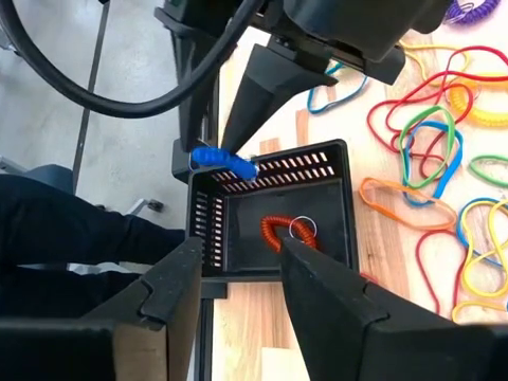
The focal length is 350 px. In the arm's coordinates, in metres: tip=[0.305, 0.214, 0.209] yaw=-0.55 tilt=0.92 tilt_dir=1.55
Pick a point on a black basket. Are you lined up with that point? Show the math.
Black basket: pixel (301, 186)
Spot straight below the gripper: (371, 303)
Error right in the image ≈ -0.045 m
Error up in the image ≈ 0.113 m
Image right, in the arm's axes = (cos(yaw), sin(yaw)) = (cos(-0.55), sin(-0.55)) = (0.853, -0.523)
Image up, in the arm's axes = (-sin(yaw), cos(yaw)) = (0.523, 0.853)
Move = error right × image right + error up × image up = -0.045 × (0.853, -0.523) + 0.113 × (0.523, 0.853) = (0.021, 0.120) m
Goal = tip + move = (0.305, 0.214) + (0.021, 0.120) = (0.326, 0.334) m
Distance to move = √(0.021² + 0.120²) = 0.122 m
Lined up (within 0.02 m)? 0.122 ≥ 0.02, so no
